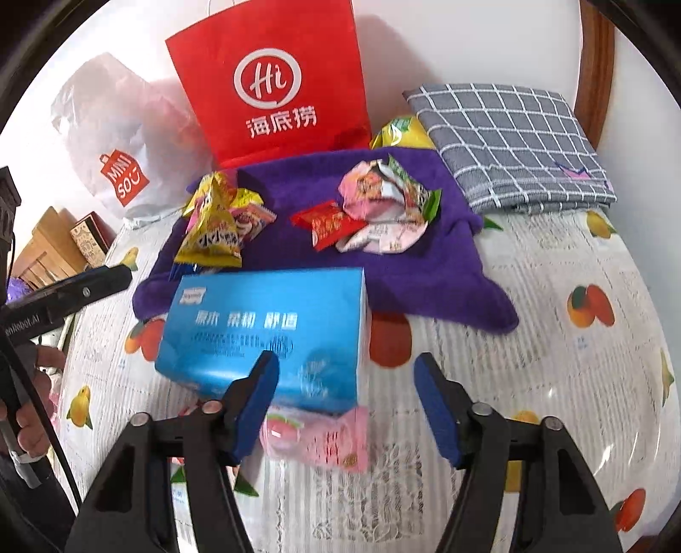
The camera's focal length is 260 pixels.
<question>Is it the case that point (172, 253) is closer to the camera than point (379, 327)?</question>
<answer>No.</answer>
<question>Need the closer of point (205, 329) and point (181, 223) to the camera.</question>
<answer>point (205, 329)</answer>
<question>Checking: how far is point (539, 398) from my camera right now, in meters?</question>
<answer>0.153</answer>
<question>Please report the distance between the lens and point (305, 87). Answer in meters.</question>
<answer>0.242</answer>
